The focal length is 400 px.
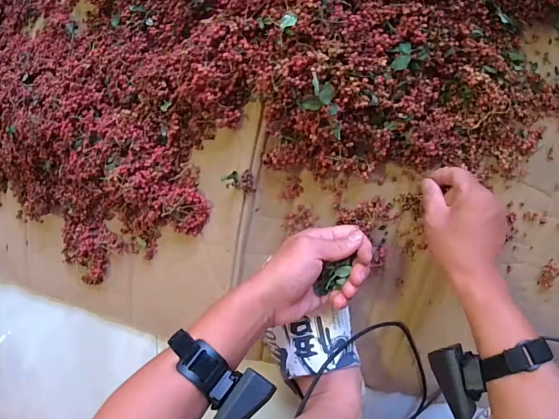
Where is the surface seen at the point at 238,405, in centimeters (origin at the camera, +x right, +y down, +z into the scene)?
(-4.1, 17.0, 32.1)

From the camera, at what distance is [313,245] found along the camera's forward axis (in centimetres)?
36.5

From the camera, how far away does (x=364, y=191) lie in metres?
0.462

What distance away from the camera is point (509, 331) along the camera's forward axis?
11.28 inches

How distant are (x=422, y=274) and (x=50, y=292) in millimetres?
592

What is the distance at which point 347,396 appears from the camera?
41.0 centimetres

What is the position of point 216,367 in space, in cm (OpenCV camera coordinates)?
(-5.8, 13.4, 32.6)

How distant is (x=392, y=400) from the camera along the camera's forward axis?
540 millimetres

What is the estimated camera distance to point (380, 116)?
0.405 metres

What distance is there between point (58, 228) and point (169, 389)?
15.10 inches

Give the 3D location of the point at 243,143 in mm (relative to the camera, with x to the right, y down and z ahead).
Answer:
(-43, -77, 458)

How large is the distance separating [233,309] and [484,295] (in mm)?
226

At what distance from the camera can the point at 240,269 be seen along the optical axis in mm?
493

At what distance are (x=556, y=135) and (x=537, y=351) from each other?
26.7cm

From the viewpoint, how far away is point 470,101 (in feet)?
1.265

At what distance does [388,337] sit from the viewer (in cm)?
49.7
